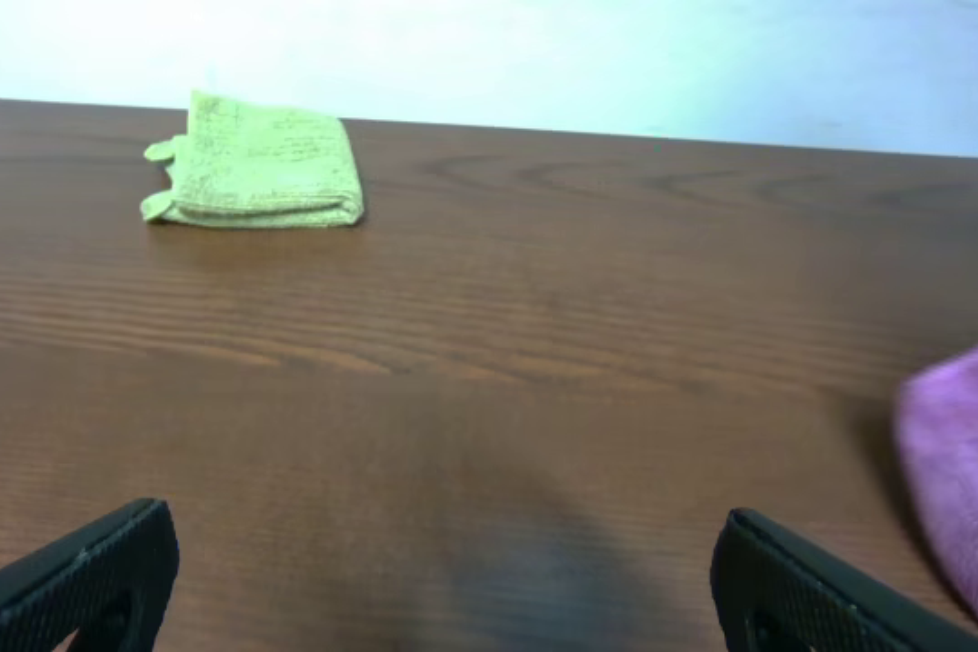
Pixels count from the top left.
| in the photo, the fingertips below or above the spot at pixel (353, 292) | below |
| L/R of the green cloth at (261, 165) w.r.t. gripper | left |
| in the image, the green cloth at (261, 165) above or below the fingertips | above |
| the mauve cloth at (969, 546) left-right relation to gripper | right |
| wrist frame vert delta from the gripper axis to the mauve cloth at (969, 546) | 0.115 metres down |
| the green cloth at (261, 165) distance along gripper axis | 0.372 metres |
